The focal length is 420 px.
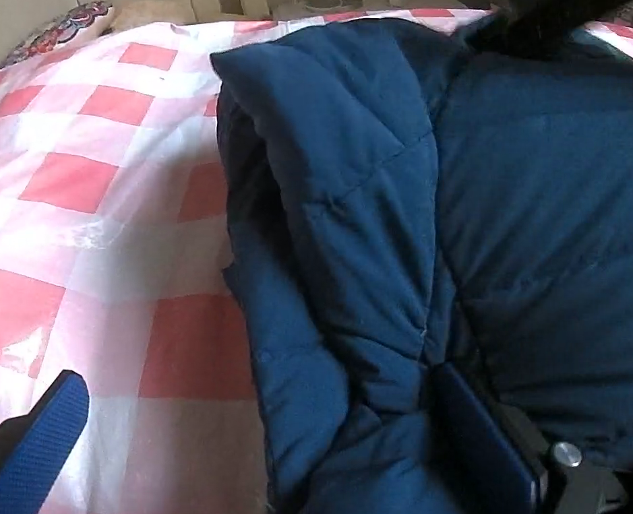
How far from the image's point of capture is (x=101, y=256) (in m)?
0.21

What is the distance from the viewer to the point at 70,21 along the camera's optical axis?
69.6cm

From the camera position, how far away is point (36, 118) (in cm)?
26.5

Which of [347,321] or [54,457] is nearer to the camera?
[54,457]

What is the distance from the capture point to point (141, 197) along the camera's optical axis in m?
0.24

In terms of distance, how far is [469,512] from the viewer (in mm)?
80

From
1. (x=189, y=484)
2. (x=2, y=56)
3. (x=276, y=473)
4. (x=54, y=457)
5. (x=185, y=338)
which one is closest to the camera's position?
(x=54, y=457)

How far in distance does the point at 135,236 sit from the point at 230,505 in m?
0.16

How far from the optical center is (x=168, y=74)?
14.16 inches

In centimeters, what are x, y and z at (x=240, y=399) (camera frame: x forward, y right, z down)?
(16.4, -3.1, 6.0)

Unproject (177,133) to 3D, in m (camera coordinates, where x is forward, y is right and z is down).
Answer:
(0.285, -0.101, -0.092)

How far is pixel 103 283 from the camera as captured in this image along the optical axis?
0.20 meters

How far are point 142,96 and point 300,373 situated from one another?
12.10 inches

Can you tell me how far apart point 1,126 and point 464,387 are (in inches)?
14.39

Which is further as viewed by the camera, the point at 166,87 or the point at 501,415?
the point at 166,87

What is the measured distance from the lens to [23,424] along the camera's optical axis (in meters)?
0.07

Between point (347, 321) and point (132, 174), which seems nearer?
point (347, 321)

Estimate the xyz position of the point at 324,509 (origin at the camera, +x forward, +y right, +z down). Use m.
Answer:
(0.087, 0.004, 0.061)

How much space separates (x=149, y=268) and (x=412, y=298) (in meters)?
0.15

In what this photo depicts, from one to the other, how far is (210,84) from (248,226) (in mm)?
271

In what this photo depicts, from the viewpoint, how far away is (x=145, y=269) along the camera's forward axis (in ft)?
0.69

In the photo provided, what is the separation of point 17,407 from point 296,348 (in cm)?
13.2

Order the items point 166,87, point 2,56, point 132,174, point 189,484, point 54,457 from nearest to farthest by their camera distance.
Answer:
point 54,457
point 189,484
point 132,174
point 166,87
point 2,56
